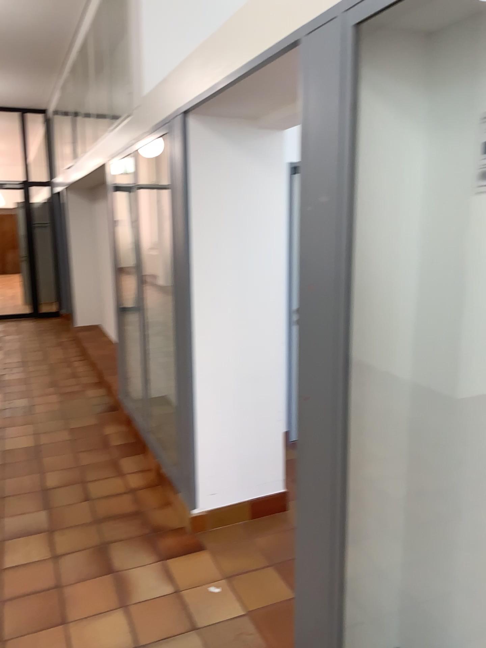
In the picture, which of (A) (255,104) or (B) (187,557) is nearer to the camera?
(A) (255,104)

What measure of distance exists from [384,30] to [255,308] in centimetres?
157

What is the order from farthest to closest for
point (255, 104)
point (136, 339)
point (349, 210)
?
point (136, 339), point (255, 104), point (349, 210)

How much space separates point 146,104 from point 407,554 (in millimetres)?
2610

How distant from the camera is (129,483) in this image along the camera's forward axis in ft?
11.3

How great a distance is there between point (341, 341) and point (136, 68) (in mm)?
2665

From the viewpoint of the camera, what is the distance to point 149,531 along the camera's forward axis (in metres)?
2.90

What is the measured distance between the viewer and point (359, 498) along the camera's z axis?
70.0 inches

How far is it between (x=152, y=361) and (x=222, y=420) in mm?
1145

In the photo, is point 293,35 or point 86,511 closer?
point 293,35

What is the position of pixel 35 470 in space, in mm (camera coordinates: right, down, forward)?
(-1392, 1038, 3631)

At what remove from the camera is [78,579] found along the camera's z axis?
2.51 m

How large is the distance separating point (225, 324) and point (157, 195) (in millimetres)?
1818

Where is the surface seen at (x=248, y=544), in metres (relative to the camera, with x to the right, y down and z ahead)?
(0.03, 1.18, 2.79)

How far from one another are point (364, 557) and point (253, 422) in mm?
1223

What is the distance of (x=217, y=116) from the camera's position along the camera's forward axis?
2.58 metres

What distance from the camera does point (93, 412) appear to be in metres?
4.72

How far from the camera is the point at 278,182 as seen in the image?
2.79 m

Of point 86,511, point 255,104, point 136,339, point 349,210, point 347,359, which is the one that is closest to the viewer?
point 349,210

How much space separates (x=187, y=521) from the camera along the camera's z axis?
298 cm

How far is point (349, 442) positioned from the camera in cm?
172

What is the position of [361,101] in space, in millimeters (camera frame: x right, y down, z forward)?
(345, -620, 1549)
